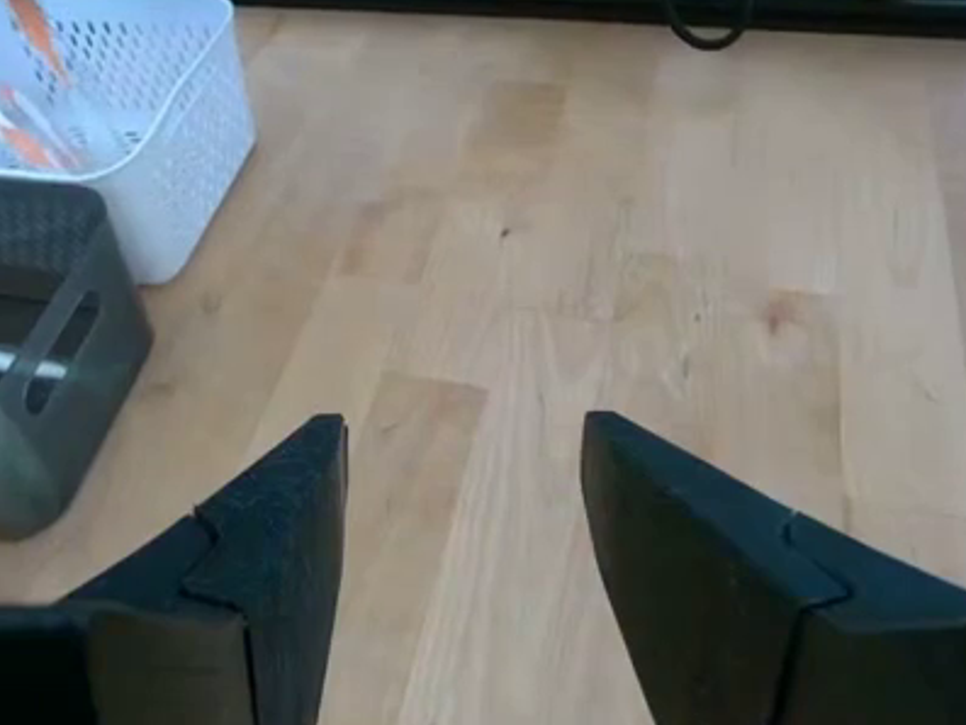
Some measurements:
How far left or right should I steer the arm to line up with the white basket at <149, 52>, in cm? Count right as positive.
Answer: -15.0
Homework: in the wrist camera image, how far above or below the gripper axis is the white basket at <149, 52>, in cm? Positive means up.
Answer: +3.6
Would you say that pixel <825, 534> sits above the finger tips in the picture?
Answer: no
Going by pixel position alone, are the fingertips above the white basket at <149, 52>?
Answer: no
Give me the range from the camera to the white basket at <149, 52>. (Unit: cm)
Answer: 45.9
